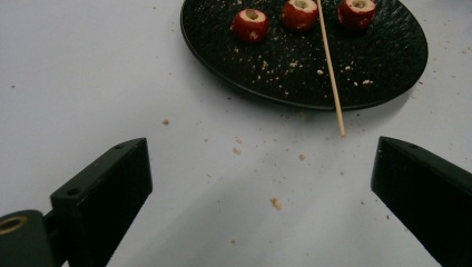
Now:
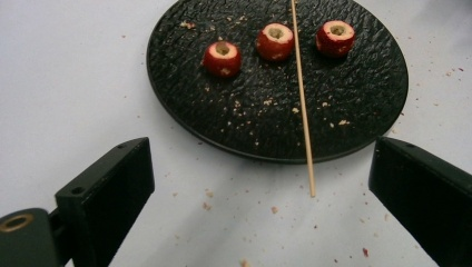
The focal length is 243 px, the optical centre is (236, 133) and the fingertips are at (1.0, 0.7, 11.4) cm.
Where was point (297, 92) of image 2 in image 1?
[322, 57]
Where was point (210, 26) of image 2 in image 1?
[238, 0]
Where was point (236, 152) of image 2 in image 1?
[267, 98]
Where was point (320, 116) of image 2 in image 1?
[343, 77]
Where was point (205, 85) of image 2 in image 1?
[234, 47]
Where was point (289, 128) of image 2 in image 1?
[315, 85]
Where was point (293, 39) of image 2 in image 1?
[317, 9]
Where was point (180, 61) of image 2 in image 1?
[211, 26]
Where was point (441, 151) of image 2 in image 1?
[460, 116]
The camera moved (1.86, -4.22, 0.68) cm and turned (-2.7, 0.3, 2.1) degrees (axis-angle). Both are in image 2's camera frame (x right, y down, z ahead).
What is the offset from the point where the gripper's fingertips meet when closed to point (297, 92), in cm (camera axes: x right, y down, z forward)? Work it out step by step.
In image 1: (322, 57)
Lens distortion: small
Without the rotation = (322, 57) rotated by (2.7, -0.3, -2.1) degrees = (319, 41)
Disparity in y = 41 − 92 = -51 px
Pixels from centre = 41 − 133 = -92 px
Depth = (focal length × move down − pixels from centre × move ahead) ÷ disparity = (243 × (-4.22) − (-92) × 0.68) ÷ (-51) = (-1025.46 − (-62.56)) ÷ (-51) = -962.9 ÷ (-51) = 18.9 cm
Right of the camera = (x − centre x) × depth ÷ focal length = (297 − 236) × 18.9 ÷ 243 = 4.7 cm
Down from the camera = (y − centre y) × depth ÷ focal length = (92 − 133) × 18.9 ÷ 243 = -3.2 cm
Offset = (right, down, depth) − fingertips = (4.7, -3.2, 18.9) − (1.0, 0.7, 11.4) = (3.7, -3.9, 7.5) cm
Between the fingers? no
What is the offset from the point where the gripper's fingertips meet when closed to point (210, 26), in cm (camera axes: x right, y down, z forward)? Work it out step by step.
In image 1: (238, 0)
Lens distortion: small
Without the rotation = (238, 0) rotated by (2.7, -0.3, -2.1) degrees = (232, -15)
Disparity in y = -15 − 26 = -41 px
Pixels from centre = -15 − 133 = -148 px
Depth = (focal length × move down − pixels from centre × move ahead) ÷ disparity = (243 × (-4.22) − (-148) × 0.68) ÷ (-41) = (-1025.46 − (-100.64)) ÷ (-41) = -924.82 ÷ (-41) = 22.6 cm
Right of the camera = (x − centre x) × depth ÷ focal length = (210 − 236) × 22.6 ÷ 243 = -2.4 cm
Down from the camera = (y − centre y) × depth ÷ focal length = (26 − 133) × 22.6 ÷ 243 = -10.0 cm
Offset = (right, down, depth) − fingertips = (-2.4, -10.0, 22.6) − (1.0, 0.7, 11.4) = (-3.4, -10.7, 11.2) cm
Between the fingers? no
